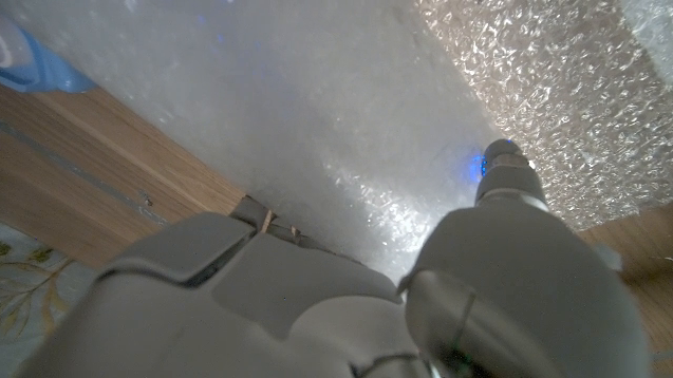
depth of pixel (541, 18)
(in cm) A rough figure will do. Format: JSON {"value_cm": 15}
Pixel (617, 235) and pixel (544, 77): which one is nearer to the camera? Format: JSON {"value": "pixel (544, 77)"}
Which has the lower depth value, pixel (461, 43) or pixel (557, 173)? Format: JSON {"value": "pixel (461, 43)"}
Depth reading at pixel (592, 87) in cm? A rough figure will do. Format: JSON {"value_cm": 16}
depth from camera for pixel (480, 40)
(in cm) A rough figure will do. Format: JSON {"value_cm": 16}
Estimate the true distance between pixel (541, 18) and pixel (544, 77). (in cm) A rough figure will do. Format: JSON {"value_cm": 3}
